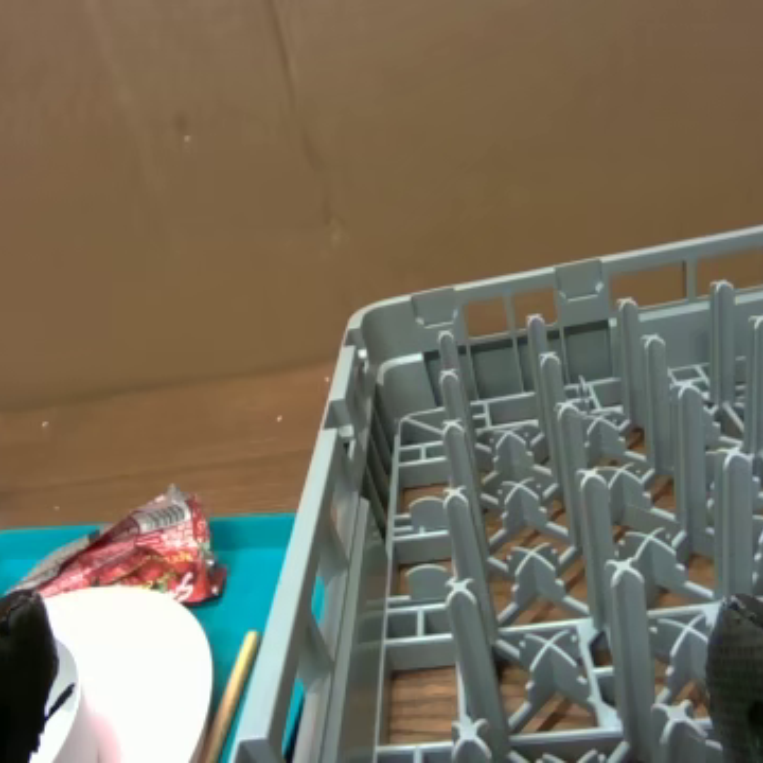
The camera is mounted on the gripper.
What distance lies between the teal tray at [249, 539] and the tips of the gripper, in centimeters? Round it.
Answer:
34 cm
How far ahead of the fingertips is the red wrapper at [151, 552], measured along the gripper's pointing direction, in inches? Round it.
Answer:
9 in
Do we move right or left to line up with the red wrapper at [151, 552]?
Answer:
Left
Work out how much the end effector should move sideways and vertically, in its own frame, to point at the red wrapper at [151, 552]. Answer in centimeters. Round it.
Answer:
13 cm to the left, then 18 cm down
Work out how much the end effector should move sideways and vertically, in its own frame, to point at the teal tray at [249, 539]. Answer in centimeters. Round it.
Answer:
8 cm to the left, then 19 cm down
